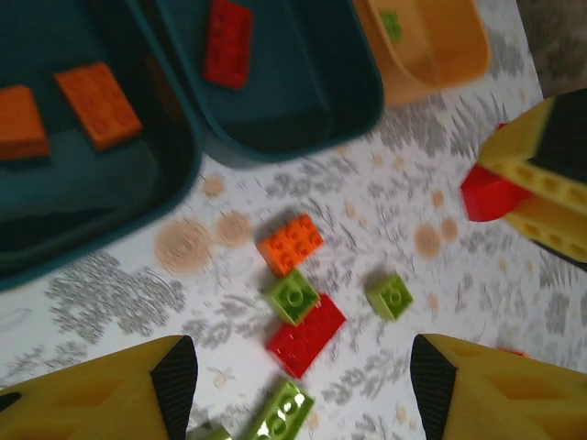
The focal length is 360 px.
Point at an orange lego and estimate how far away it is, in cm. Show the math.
Pixel: (90, 87)
Opposite edges: (77, 115), (121, 90)
Size in the image = sqrt((121 - 77)**2 + (115 - 90)**2) = 51 px
Actual size ~ 3.3 cm
Distance from the camera = focal length * actual size / size in the image = 360 * 3.3 / 51 = 23.3 cm
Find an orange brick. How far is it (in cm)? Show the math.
Pixel: (298, 238)
Opposite edges: (267, 263), (317, 229)
Size in the image = sqrt((317 - 267)**2 + (263 - 229)**2) = 60 px
Actual size ~ 5.1 cm
Distance from the camera = focal length * actual size / size in the image = 360 * 5.1 / 60 = 30.6 cm
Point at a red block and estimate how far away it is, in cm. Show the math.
Pixel: (296, 346)
Opposite edges: (281, 364), (332, 302)
Size in the image = sqrt((332 - 281)**2 + (364 - 302)**2) = 80 px
Actual size ~ 6.5 cm
Distance from the camera = focal length * actual size / size in the image = 360 * 6.5 / 80 = 29.2 cm
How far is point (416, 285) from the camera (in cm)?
37.6
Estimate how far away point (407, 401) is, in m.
0.347
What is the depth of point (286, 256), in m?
0.284
